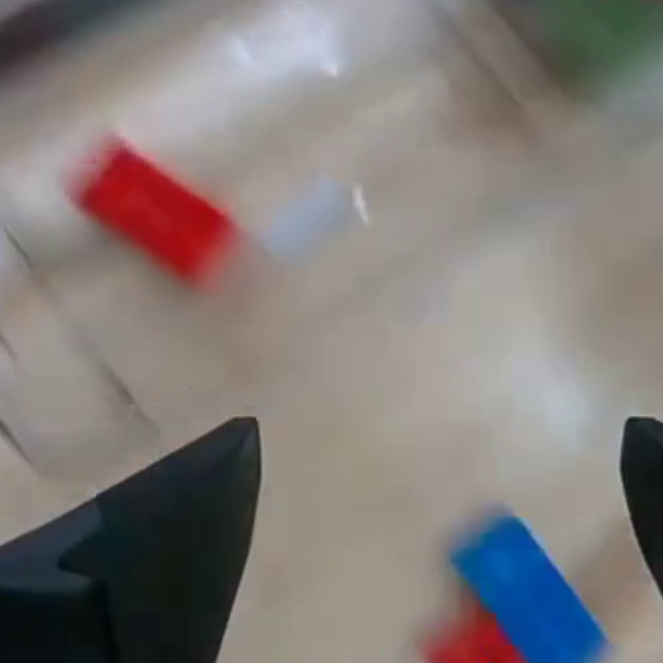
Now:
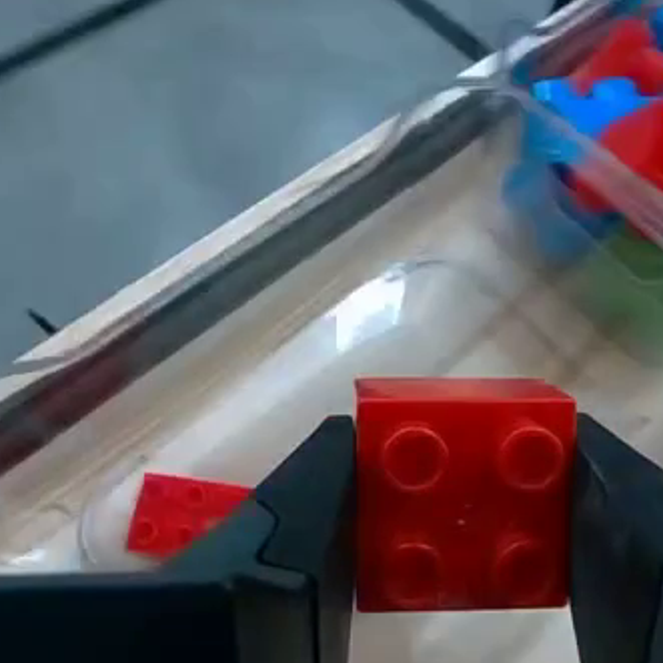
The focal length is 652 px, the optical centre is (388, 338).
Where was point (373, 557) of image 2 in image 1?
moved
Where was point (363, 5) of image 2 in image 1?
out of view
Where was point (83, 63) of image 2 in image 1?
out of view
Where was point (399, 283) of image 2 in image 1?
out of view
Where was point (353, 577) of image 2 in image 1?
on the gripper
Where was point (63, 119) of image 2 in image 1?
out of view
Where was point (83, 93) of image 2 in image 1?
out of view
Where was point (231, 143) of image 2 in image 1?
out of view
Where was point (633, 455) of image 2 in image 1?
on the gripper
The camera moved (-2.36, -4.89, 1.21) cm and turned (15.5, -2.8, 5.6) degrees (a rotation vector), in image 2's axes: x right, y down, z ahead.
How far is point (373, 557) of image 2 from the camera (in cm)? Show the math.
Match in image 1: it moved, so can't triangulate
Depth ≈ 9.0 cm
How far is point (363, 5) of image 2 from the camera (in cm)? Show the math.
Match in image 1: out of view, so can't triangulate
Depth ≈ 172.7 cm
